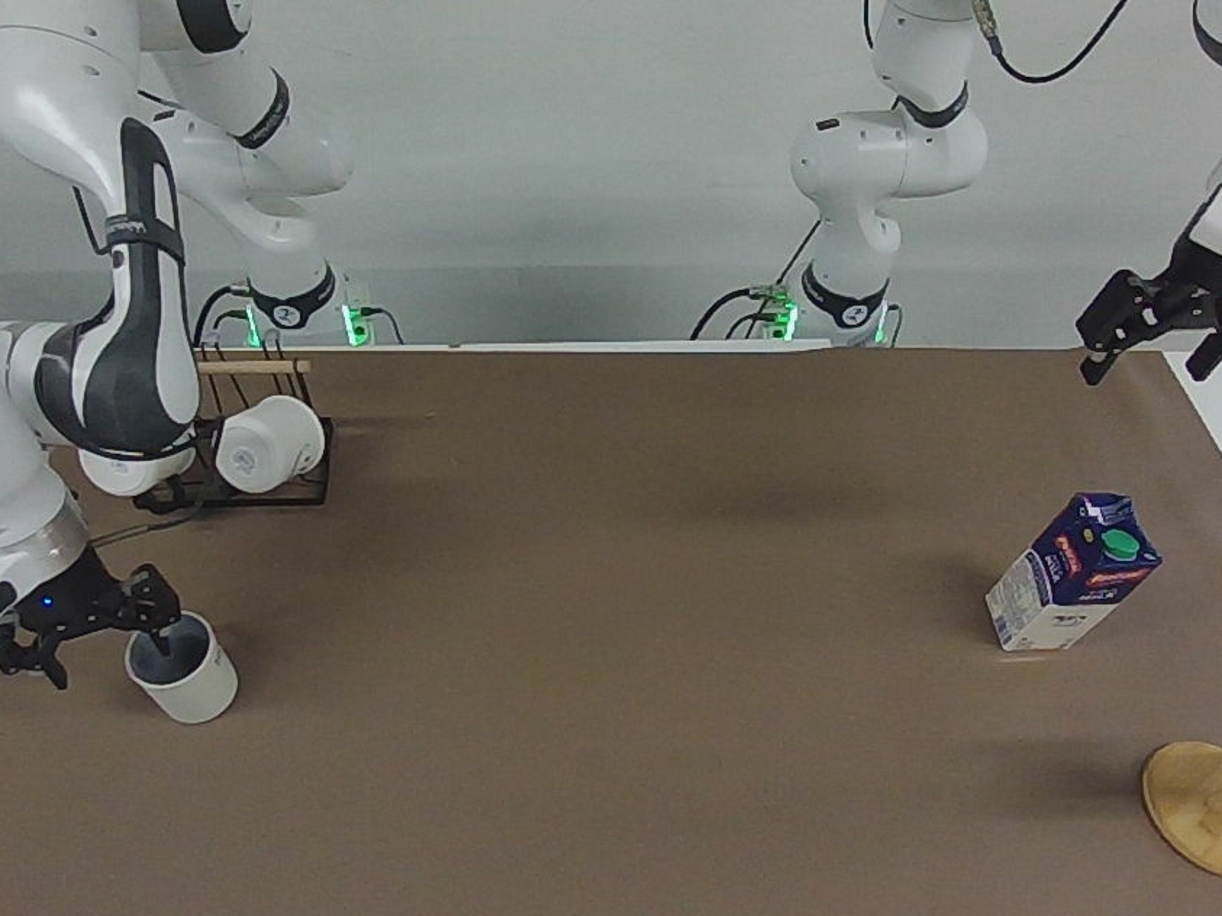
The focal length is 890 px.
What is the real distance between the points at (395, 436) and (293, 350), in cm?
29.5
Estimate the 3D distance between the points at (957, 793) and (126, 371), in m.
0.838
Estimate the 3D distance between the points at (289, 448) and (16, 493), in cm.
34.2
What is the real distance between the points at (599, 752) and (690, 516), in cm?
32.1
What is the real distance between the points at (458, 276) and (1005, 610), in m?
1.336
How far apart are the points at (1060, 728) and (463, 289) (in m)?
1.448
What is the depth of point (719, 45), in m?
1.527
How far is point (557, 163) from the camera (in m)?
1.694
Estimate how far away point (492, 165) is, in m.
1.692
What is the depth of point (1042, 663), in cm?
97.4
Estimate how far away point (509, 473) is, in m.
1.118
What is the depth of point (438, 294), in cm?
194.3
